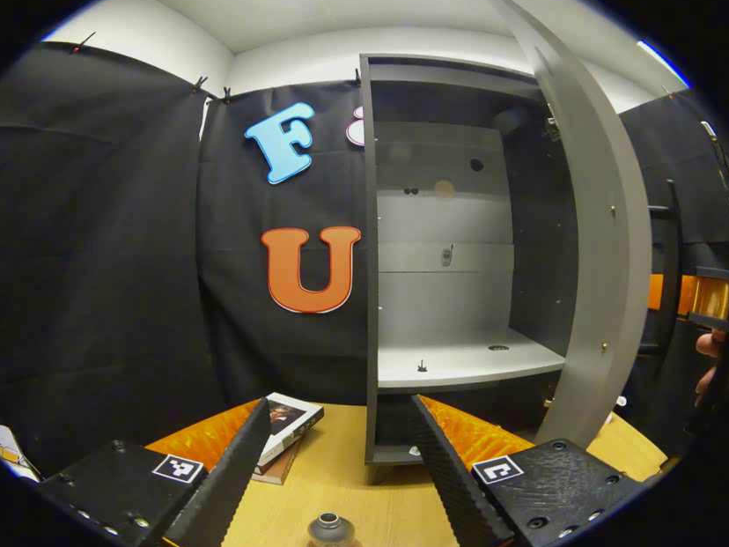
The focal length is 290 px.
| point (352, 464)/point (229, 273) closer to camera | Point (352, 464) |
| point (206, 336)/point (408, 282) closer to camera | Point (408, 282) |
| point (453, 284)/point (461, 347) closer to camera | Point (461, 347) |
